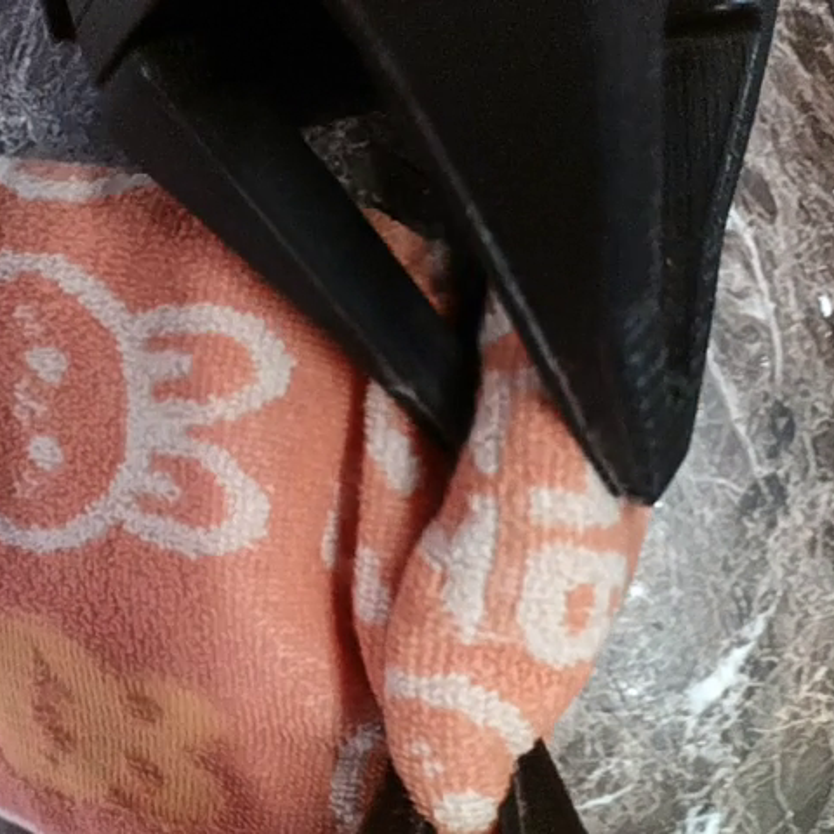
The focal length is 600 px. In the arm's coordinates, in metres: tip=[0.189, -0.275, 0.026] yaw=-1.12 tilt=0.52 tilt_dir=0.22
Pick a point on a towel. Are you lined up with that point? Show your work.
Towel: pixel (214, 591)
Where the gripper would land: (460, 703)
Offset right in the picture ≈ -0.040 m
Offset up in the picture ≈ 0.028 m
Picture right, in the arm's axes = (cos(yaw), sin(yaw)) = (cos(-1.12), sin(-1.12)) = (0.436, -0.900)
Picture up, in the arm's axes = (-sin(yaw), cos(yaw)) = (0.900, 0.436)
Move = offset right × picture right + offset up × picture up = -0.040 × (0.436, -0.900) + 0.028 × (0.900, 0.436) = (0.008, 0.048) m
Target = tip + move = (0.189, -0.275) + (0.008, 0.048) = (0.197, -0.227) m
Length of the move = √(0.008² + 0.048²) = 0.049 m
Lined up (within 0.02 m)? 0.049 ≥ 0.02, so no
